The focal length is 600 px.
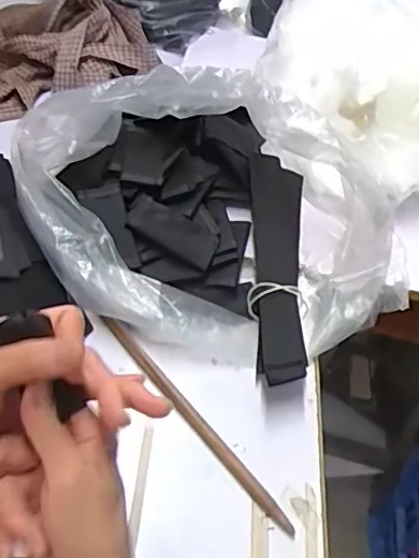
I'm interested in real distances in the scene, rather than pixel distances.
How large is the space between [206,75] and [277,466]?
0.404 metres

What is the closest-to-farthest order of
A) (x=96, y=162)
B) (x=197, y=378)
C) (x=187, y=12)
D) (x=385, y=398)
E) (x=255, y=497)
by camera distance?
(x=255, y=497) < (x=197, y=378) < (x=96, y=162) < (x=187, y=12) < (x=385, y=398)

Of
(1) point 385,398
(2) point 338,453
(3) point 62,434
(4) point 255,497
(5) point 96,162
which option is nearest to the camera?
(3) point 62,434

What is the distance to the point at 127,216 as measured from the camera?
2.181 ft

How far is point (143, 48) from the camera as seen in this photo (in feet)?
3.163

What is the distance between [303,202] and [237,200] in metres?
0.089

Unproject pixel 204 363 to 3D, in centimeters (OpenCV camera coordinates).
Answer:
(-0.5, 8.5, 62.5)

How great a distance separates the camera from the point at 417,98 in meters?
0.768

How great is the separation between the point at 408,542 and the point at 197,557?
2.478ft

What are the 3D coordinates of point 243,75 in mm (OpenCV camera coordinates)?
(36, -220, 635)

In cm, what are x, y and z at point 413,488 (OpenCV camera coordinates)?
(37.6, 38.5, 115.7)

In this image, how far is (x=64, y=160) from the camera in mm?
699

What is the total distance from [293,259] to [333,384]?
0.732m

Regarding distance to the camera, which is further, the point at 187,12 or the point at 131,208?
the point at 187,12

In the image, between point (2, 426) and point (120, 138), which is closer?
point (2, 426)

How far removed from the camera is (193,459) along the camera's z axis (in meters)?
0.559

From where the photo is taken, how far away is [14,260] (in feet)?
2.014

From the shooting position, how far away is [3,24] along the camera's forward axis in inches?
37.23

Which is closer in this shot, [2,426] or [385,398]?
[2,426]

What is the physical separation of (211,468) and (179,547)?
7.1 cm

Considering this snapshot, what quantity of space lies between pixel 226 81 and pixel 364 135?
0.719ft

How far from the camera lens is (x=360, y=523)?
4.220 ft

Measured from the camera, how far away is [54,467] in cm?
33.2
